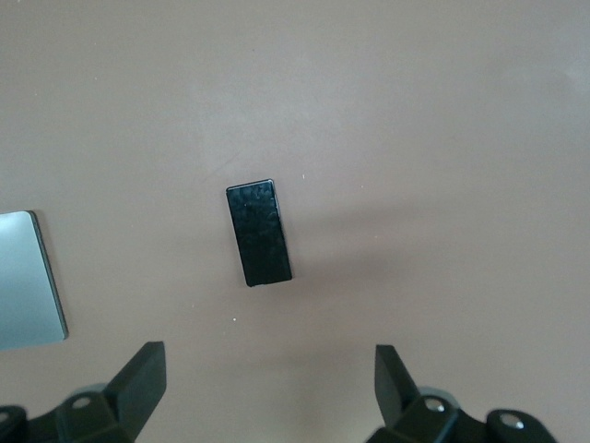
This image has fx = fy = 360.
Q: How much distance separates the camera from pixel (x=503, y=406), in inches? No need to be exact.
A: 23 in.
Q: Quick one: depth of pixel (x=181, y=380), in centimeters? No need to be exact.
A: 58 cm.
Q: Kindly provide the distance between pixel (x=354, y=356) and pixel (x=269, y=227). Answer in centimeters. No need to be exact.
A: 25 cm.
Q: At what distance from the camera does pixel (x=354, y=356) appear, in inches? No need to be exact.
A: 23 in.
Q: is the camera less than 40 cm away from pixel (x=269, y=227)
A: No.
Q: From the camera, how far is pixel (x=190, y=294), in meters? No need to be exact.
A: 0.56 m.
